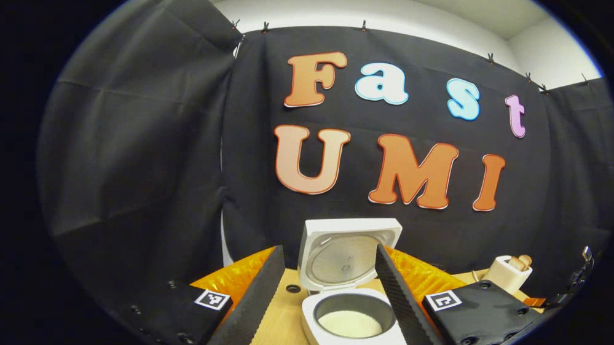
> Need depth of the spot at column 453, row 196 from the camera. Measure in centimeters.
62.0 centimeters
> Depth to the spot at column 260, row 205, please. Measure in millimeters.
931 millimeters
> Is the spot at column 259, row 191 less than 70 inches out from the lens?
yes
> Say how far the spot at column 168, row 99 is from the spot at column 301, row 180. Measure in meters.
0.654 meters
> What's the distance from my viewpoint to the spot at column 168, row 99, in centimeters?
52.3 centimeters
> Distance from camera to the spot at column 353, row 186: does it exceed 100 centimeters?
no
